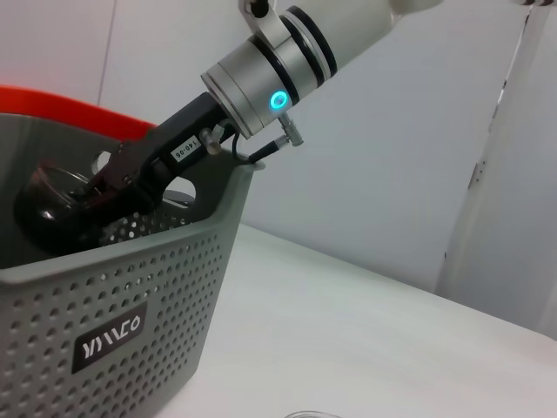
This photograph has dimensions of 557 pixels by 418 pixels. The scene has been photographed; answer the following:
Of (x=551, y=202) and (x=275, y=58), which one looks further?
(x=551, y=202)

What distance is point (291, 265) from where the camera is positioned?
0.82 m

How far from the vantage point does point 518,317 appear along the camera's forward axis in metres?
0.88

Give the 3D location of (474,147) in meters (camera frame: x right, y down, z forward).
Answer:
(0.315, -0.101, 0.832)

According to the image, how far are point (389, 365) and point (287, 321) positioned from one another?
0.12m

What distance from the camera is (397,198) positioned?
0.88 m

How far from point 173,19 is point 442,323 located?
0.54 meters

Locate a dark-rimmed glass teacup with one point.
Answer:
[55, 203]

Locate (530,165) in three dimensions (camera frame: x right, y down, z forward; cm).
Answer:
(40.2, -7.2, 83.5)

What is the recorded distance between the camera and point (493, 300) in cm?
88.4

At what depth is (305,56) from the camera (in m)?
0.36

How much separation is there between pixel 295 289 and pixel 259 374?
0.775 ft

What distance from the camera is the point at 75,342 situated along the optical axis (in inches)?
10.46

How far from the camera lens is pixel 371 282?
2.712 feet

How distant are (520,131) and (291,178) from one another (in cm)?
37.3

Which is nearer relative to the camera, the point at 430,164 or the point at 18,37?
the point at 18,37

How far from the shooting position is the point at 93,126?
1.653 feet

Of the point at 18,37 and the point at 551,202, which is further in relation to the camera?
the point at 551,202
